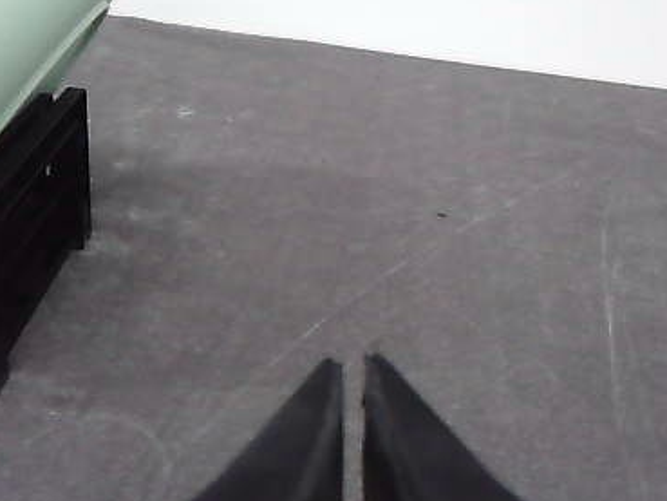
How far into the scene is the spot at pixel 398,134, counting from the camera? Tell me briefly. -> The depth is 557 millimetres.
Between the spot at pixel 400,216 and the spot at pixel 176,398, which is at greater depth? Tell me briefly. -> The spot at pixel 400,216, by depth.
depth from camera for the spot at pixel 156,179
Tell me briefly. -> Around 462 millimetres.
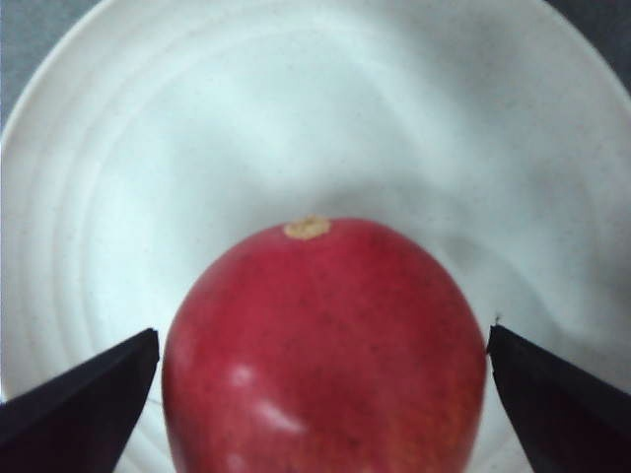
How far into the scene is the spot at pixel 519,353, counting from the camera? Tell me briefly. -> The depth is 104 millimetres.
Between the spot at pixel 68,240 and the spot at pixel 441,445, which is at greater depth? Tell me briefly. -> The spot at pixel 68,240, by depth.
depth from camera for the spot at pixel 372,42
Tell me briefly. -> Around 142 millimetres.
